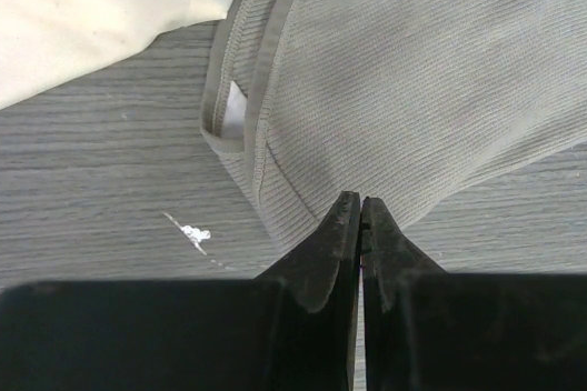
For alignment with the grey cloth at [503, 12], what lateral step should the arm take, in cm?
5.2 cm right
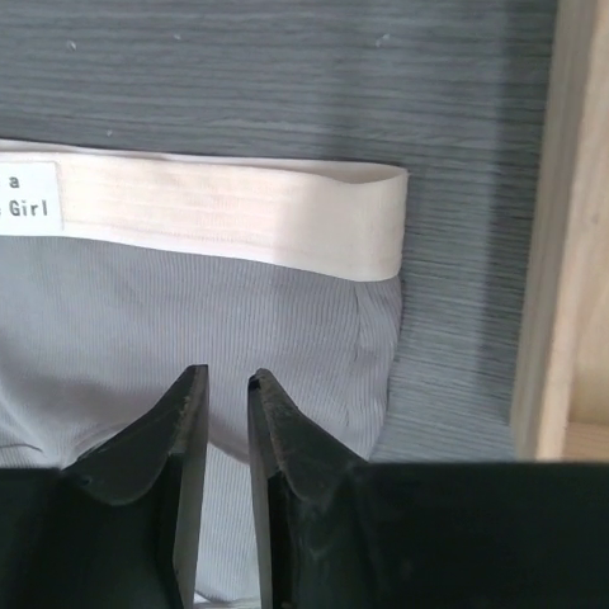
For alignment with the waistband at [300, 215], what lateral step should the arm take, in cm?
2.6 cm right
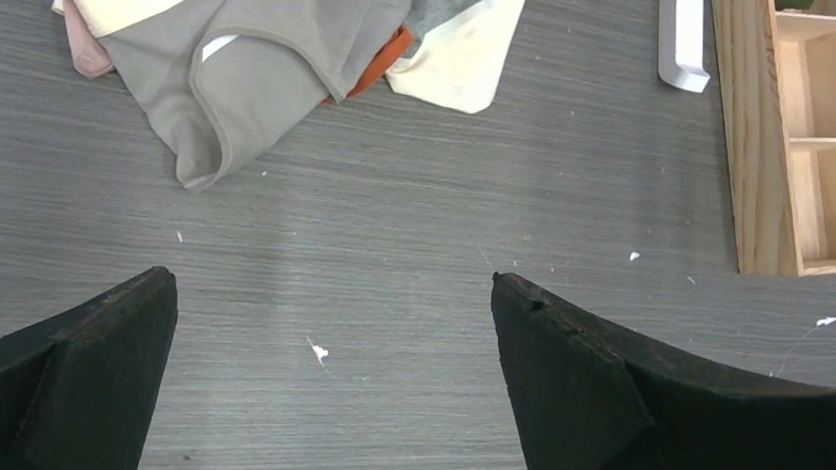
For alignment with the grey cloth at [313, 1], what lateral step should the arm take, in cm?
1.5 cm left
